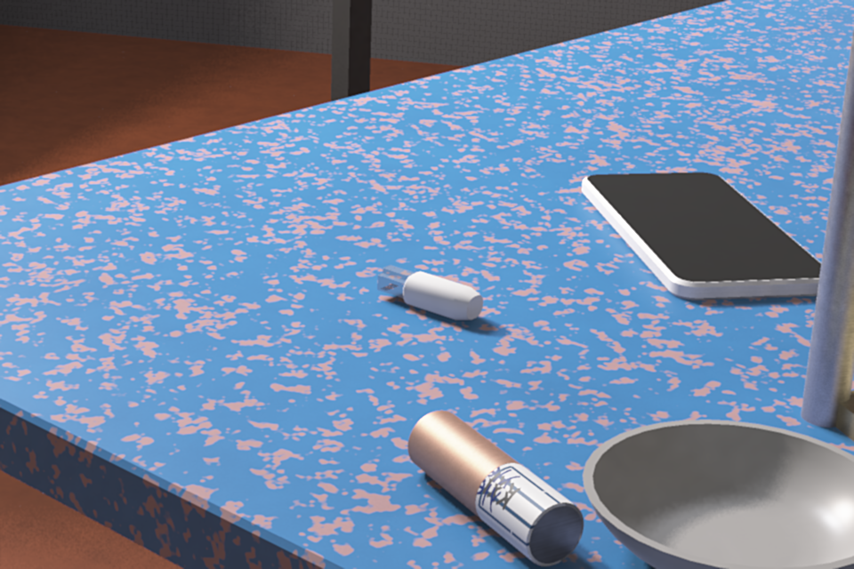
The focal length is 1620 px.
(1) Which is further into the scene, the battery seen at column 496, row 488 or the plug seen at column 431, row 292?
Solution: the plug
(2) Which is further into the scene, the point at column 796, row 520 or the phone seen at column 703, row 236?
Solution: the phone seen at column 703, row 236
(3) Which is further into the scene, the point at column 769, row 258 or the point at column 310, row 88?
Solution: the point at column 310, row 88
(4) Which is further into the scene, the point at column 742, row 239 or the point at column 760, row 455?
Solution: the point at column 742, row 239
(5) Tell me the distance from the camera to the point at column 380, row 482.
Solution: 531mm
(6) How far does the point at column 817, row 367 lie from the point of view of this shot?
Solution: 576mm
